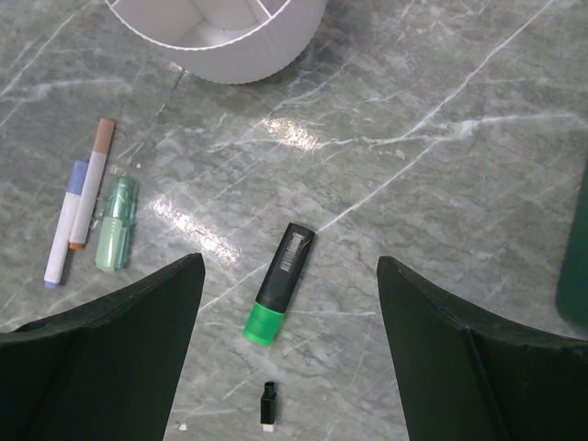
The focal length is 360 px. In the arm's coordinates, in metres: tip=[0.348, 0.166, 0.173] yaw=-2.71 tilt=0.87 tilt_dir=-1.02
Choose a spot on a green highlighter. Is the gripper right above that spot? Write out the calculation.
Green highlighter: pixel (117, 216)
Spot straight below the gripper: (323, 236)
Gap right in the picture: about -0.182 m
Gap up in the picture: about 0.018 m
Picture right, in the arm's axes = (cos(yaw), sin(yaw)) = (cos(-2.71), sin(-2.71)) = (-0.908, -0.418)
Picture up, in the arm's axes = (-sin(yaw), cos(yaw)) = (0.418, -0.908)
Move = gap right * picture right + gap up * picture up = -0.182 * (-0.908, -0.418) + 0.018 * (0.418, -0.908) = (0.173, 0.060) m
Target = tip + move = (0.348, 0.166) + (0.173, 0.060) = (0.521, 0.226) m
Length of the move = sqrt(0.173^2 + 0.060^2) = 0.183 m
Lined up (within 0.02 m)? 0.183 >= 0.02, so no
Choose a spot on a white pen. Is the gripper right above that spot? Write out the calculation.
White pen: pixel (60, 247)
Spot straight below the gripper: (323, 236)
Gap right in the picture: about -0.242 m
Gap up in the picture: about -0.011 m
Picture right, in the arm's axes = (cos(yaw), sin(yaw)) = (cos(-2.71), sin(-2.71)) = (-0.908, -0.418)
Picture up, in the arm's axes = (-sin(yaw), cos(yaw)) = (0.418, -0.908)
Move = gap right * picture right + gap up * picture up = -0.242 * (-0.908, -0.418) + (-0.011) * (0.418, -0.908) = (0.215, 0.111) m
Target = tip + move = (0.348, 0.166) + (0.215, 0.111) = (0.563, 0.277) m
Length of the move = sqrt(0.215^2 + 0.111^2) = 0.242 m
Lined up (within 0.02 m)? 0.242 >= 0.02, so no
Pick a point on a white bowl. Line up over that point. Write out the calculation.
White bowl: pixel (231, 52)
Spot straight below the gripper: (323, 236)
Gap right in the picture: about -0.049 m
Gap up in the picture: about 0.121 m
Picture right, in the arm's axes = (cos(yaw), sin(yaw)) = (cos(-2.71), sin(-2.71)) = (-0.908, -0.418)
Picture up, in the arm's axes = (-sin(yaw), cos(yaw)) = (0.418, -0.908)
Move = gap right * picture right + gap up * picture up = -0.049 * (-0.908, -0.418) + 0.121 * (0.418, -0.908) = (0.095, -0.089) m
Target = tip + move = (0.348, 0.166) + (0.095, -0.089) = (0.443, 0.077) m
Length of the move = sqrt(0.095^2 + (-0.089)^2) = 0.130 m
Already lined up (within 0.02 m)? 0.130 >= 0.02, so no
